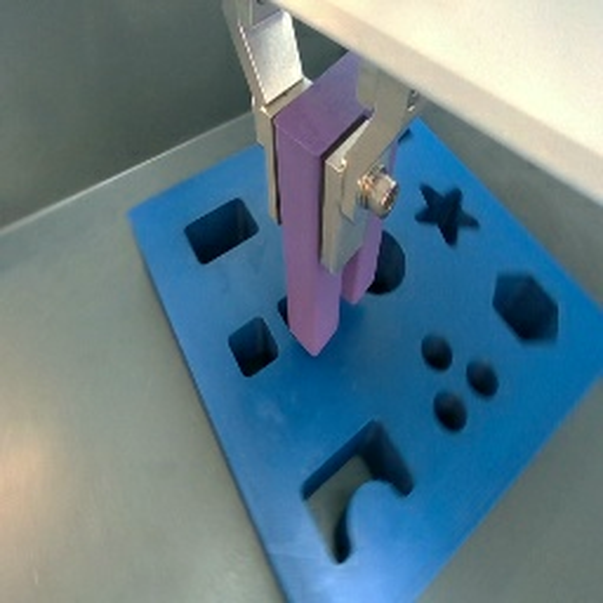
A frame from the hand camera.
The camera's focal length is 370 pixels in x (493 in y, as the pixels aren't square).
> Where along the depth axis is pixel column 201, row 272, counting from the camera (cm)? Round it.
23 centimetres
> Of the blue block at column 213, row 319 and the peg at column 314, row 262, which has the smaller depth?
The peg
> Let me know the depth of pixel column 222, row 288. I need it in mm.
221 millimetres
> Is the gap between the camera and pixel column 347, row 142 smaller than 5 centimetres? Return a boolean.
False
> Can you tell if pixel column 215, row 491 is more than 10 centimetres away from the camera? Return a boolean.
True
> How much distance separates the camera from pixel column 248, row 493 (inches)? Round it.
7 inches
